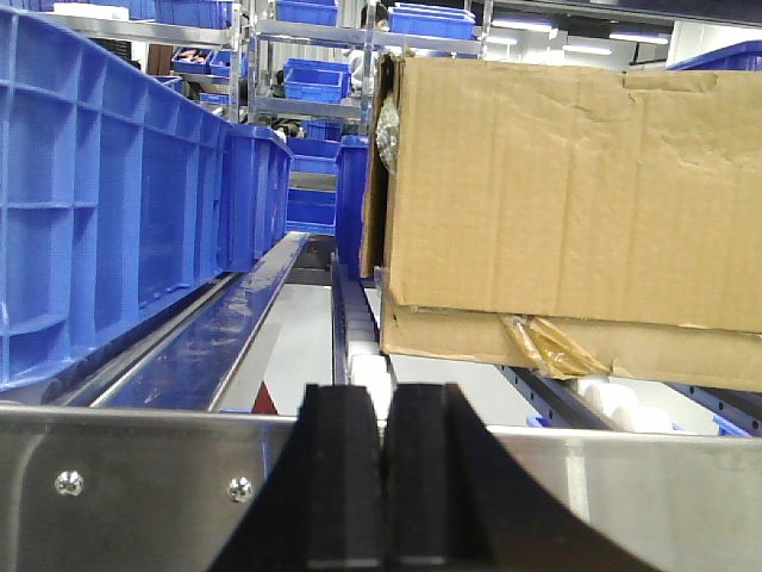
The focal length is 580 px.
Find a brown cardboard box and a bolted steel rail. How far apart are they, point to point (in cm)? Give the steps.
Brown cardboard box: at (572, 201), depth ≈ 36.3 cm
Bolted steel rail: at (119, 476), depth ≈ 20.6 cm
Difference across the image ≈ 23.8 cm
Depth difference = 36.3 - 20.6 = 15.7 cm
Distance = √(difference across the image² + depth difference²) = √(23.8² + 15.7²) = 28.5 cm
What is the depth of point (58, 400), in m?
0.266
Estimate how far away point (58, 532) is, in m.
0.191
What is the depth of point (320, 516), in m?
0.075
